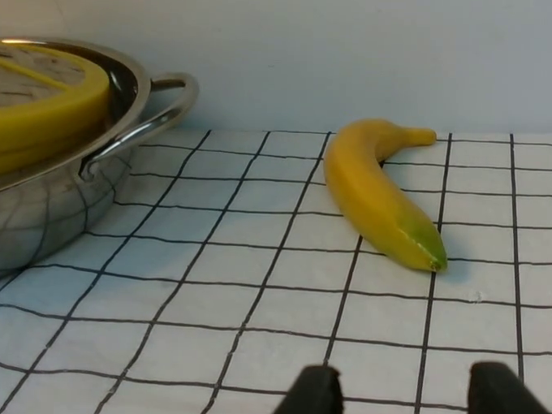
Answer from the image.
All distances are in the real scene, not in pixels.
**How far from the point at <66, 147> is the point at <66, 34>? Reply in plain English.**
The Euclidean distance from the point at <66, 34> to the point at <66, 147> measures 18.8 centimeters.

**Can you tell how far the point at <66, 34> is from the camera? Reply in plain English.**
Seen from the camera, the point at <66, 34> lies at a depth of 61.1 centimeters.

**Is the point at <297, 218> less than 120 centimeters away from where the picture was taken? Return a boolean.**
true

